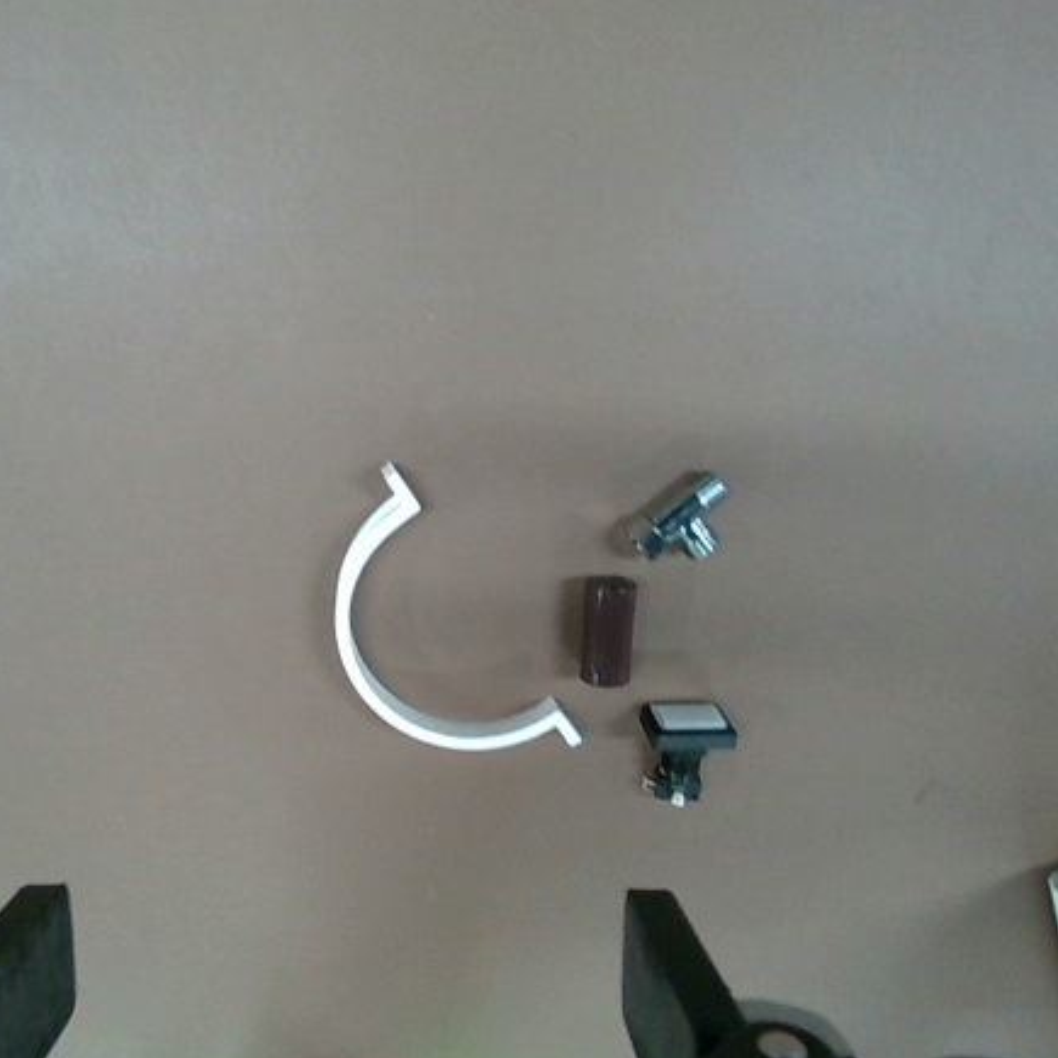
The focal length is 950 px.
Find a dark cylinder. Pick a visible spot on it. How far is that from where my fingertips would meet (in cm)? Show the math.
Where the fingertips would meet: at (347, 943), depth ≈ 16.4 cm
Dark cylinder: at (606, 594), depth ≈ 53.7 cm
Ahead = object depth − fingertip depth = 53.7 − 16.4 = 37.3 cm
Right of the fingertips ≈ 12.4 cm
Down from the fingertips ≈ -5.8 cm
Distance = √(ahead² + right² + down²) = √(37.3² + 12.4² + (-5.8)²) = 39.7 cm
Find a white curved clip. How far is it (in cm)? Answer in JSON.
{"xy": [521, 728], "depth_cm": 56.8}
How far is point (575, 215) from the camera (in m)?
0.500
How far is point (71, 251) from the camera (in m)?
0.491
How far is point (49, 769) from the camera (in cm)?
57.3
